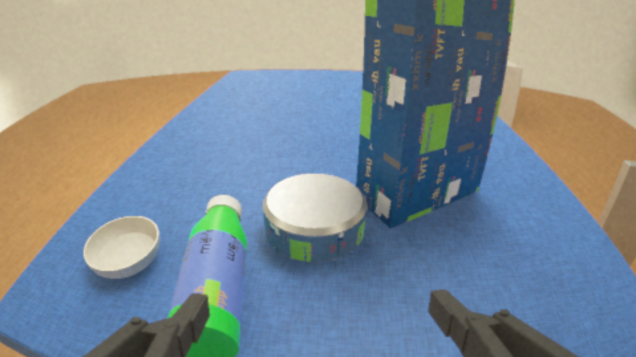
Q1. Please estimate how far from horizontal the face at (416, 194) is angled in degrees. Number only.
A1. 90

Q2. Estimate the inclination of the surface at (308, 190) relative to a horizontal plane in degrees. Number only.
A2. 0

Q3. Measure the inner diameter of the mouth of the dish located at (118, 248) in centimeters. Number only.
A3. 6.7

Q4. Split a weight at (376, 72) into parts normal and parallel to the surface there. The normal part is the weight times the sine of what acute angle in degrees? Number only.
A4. 0

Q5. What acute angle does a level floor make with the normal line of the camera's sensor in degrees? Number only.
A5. 31

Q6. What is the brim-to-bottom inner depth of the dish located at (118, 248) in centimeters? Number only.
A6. 1.4

